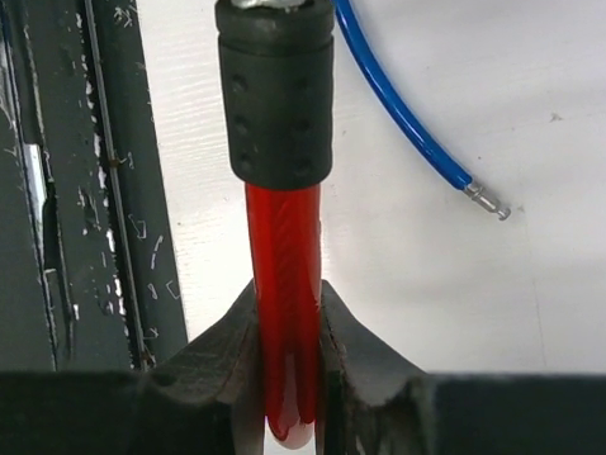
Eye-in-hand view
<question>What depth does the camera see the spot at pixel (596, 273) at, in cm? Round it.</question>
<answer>32 centimetres</answer>
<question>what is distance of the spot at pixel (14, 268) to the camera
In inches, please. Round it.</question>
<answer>15 inches</answer>
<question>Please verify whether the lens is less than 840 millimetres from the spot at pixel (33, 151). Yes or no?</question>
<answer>Yes</answer>
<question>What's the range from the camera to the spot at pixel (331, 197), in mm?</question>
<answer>338 millimetres</answer>
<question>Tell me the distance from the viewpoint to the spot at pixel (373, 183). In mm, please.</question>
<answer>334 millimetres</answer>
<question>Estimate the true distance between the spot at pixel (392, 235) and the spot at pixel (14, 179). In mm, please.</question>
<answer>281 millimetres</answer>
